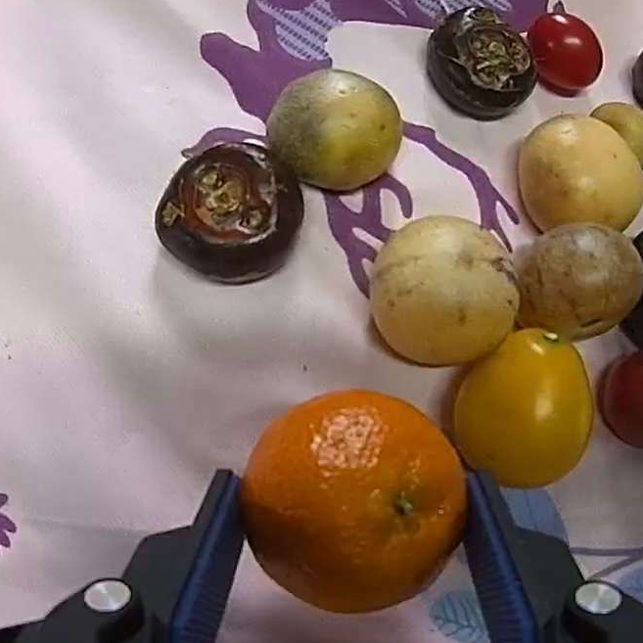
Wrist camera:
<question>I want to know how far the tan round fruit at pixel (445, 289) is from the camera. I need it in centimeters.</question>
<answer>approximately 15.0 cm</answer>
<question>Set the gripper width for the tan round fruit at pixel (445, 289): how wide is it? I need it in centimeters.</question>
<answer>approximately 3.9 cm</answer>
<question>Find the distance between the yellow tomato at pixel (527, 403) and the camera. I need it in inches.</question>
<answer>approximately 5.7 in</answer>
